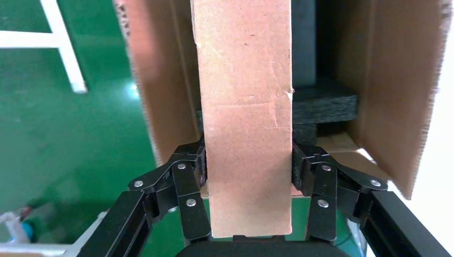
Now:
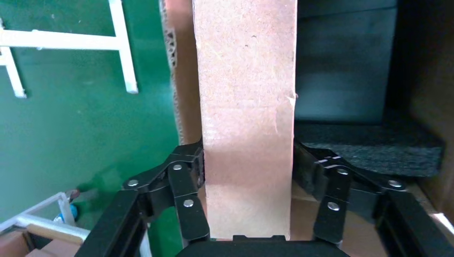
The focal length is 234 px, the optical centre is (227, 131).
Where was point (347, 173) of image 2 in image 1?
on the gripper
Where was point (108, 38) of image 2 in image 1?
[43, 35]
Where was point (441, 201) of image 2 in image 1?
[360, 138]
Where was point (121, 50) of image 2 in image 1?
[61, 47]
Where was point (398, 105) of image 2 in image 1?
[326, 71]
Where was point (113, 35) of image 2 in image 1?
[49, 31]
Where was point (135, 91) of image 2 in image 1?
[84, 90]
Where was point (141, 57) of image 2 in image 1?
[85, 54]
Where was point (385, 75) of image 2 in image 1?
[312, 44]
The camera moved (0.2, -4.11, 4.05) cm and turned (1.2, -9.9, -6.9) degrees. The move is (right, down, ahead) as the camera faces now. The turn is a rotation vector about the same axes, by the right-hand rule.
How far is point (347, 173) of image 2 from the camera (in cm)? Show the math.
Same point in image 1: it moves with the camera, so can't triangulate
Depth ≈ 11.7 cm
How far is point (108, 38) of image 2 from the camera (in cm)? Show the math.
Same point in image 1: (43, 35)
Lens distortion: small
With the camera's turn undone = (43, 35) rotated by (-1.2, 9.9, 6.9) degrees = (113, 34)
Shift in x = 113 - 108 = 5 px, too small to triangulate
Depth ≈ 121.0 cm
